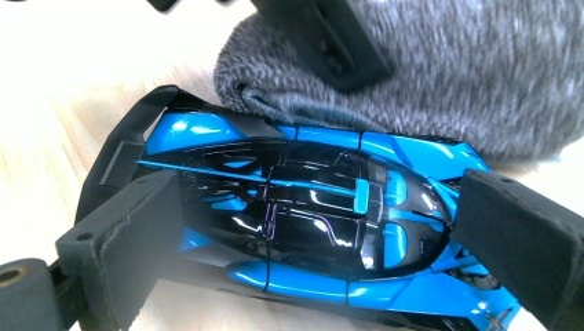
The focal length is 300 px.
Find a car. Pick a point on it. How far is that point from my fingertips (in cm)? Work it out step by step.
Where the fingertips would meet: pixel (315, 182), depth: about 11.2 cm
Car: pixel (318, 204), depth: about 9.1 cm
Forward = object depth - fingertip depth = 9.1 - 11.2 = -2.1 cm
Right of the fingertips: about -0.1 cm
Down from the fingertips: about 0.5 cm
Straight-line distance = sqrt(forward^2 + right^2 + down^2) = sqrt((-2.1)^2 + (-0.1)^2 + 0.5^2) = 2.2 cm
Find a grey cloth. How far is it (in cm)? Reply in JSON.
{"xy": [484, 87], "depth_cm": 10.7}
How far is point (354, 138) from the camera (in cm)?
11.3
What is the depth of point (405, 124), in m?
0.114
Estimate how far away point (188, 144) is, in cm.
11.0
